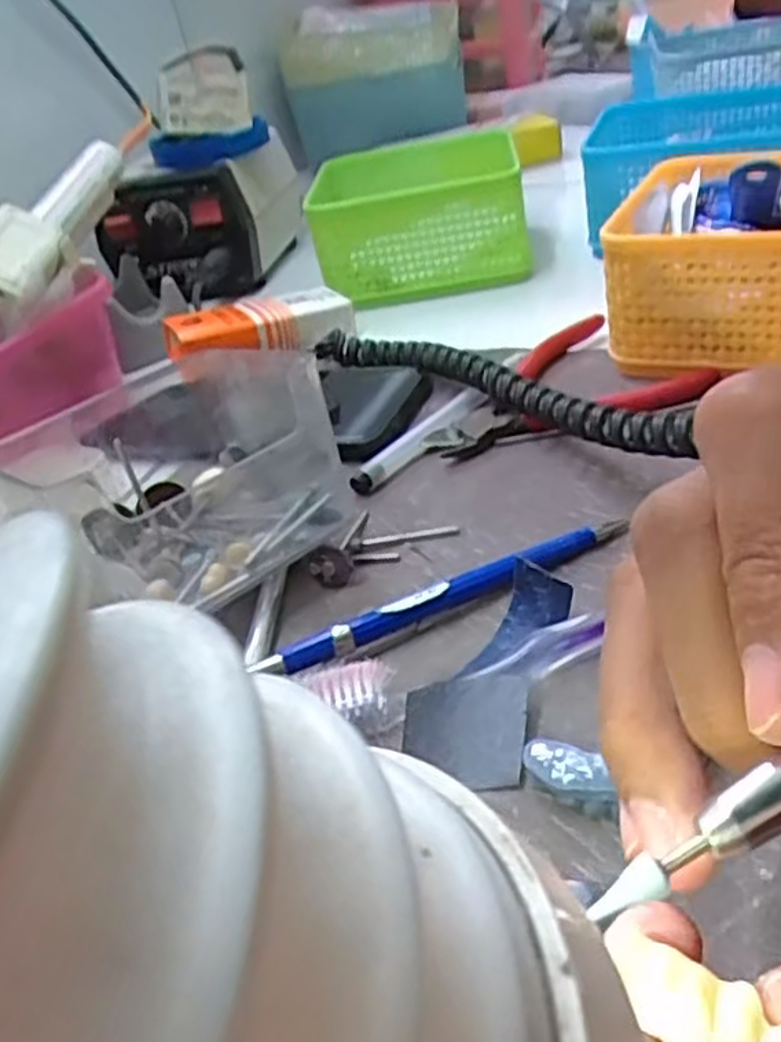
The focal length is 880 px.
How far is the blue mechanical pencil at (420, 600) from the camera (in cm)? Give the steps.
Edges: (263, 672), (627, 522)
True size parallel to the image plane ≈ 12.7 cm
Size in the image = √((627 − 263)² + (672 − 522)²) = 394 px
Depth = focal length × true size ÷ size in the image = 880 × 12.7 ÷ 394 = 28.4 cm
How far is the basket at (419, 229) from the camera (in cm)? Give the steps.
Edges: (311, 239), (523, 200)
True size parallel to the image plane ≈ 14.2 cm
Size in the image = √((523 − 311)² + (239 − 200)²) = 216 px
Depth = focal length × true size ÷ size in the image = 880 × 14.2 ÷ 216 = 57.9 cm
